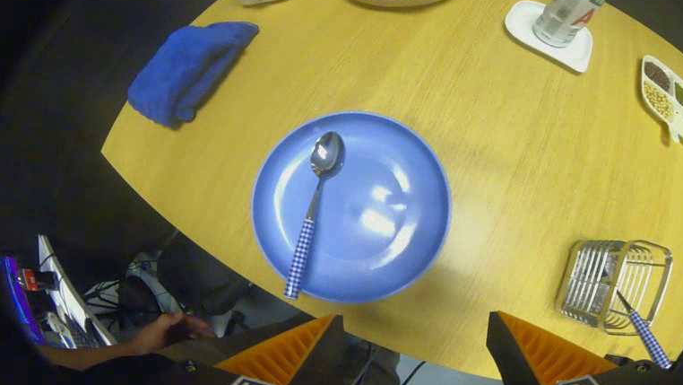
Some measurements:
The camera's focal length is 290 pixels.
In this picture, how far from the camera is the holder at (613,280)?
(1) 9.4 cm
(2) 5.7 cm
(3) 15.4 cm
(3)
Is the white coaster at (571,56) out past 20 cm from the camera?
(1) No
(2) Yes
(2)
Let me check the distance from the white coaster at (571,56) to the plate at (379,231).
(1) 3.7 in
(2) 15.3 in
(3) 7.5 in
(2)
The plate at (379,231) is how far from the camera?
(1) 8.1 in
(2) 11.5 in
(2)
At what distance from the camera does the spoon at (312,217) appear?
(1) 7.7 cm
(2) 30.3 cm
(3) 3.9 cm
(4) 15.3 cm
(2)
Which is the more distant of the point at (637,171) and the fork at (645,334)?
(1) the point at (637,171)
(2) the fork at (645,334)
(1)
